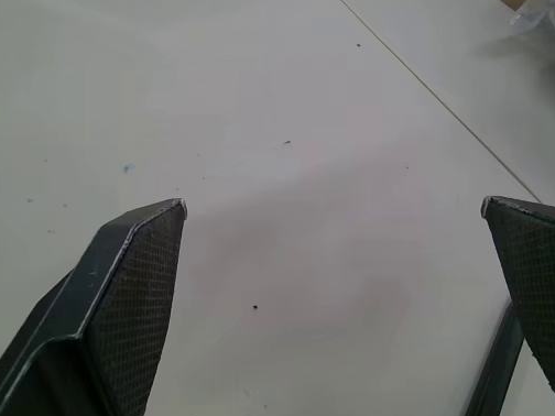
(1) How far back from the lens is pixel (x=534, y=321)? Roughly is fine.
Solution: 8 centimetres
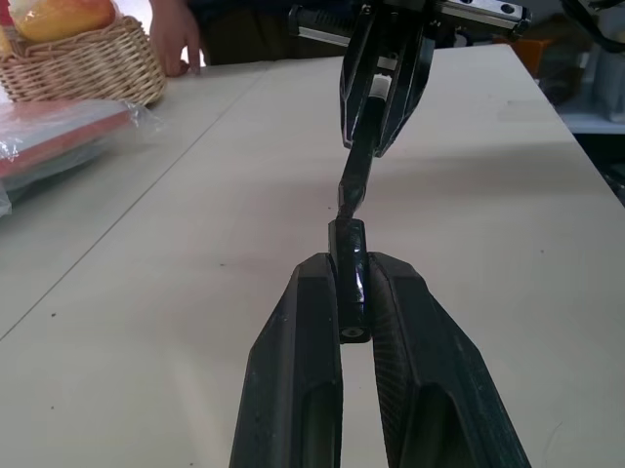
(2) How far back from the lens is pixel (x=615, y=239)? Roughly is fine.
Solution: 24 centimetres
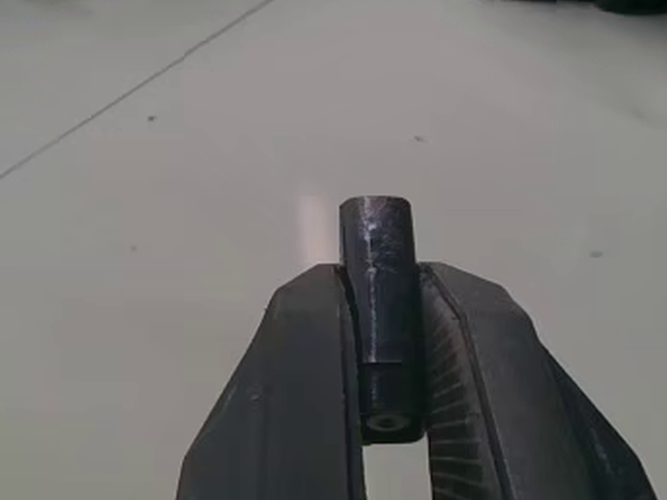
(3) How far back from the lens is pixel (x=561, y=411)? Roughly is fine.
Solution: 7 centimetres
